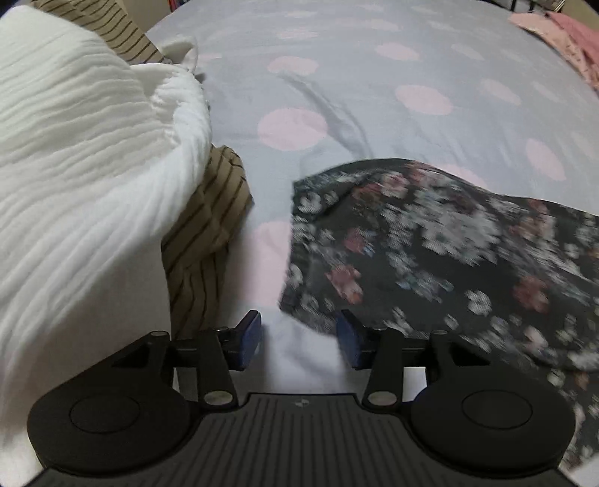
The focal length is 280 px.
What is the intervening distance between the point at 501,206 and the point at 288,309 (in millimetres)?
180

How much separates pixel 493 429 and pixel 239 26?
624 millimetres

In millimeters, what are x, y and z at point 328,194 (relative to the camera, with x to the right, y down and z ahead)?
(18, -44, 200)

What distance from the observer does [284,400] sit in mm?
63

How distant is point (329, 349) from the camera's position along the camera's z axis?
6.22 inches

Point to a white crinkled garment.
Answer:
[82,150]

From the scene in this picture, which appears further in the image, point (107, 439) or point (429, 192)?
point (429, 192)

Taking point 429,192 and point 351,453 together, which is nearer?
point 351,453

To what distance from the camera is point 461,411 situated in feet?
0.171

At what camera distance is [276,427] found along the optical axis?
53mm

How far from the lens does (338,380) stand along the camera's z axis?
148 mm

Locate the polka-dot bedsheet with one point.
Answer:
(337, 67)

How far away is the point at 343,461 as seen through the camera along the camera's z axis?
4.3 centimetres

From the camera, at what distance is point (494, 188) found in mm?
208

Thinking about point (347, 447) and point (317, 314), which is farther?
point (317, 314)

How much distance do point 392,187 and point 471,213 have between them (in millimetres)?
62

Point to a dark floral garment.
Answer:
(431, 247)

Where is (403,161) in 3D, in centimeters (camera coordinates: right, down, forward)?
(7.8, -7.4, 20.4)

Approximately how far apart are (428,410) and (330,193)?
0.546ft

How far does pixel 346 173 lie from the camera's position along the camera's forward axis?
8.01 inches
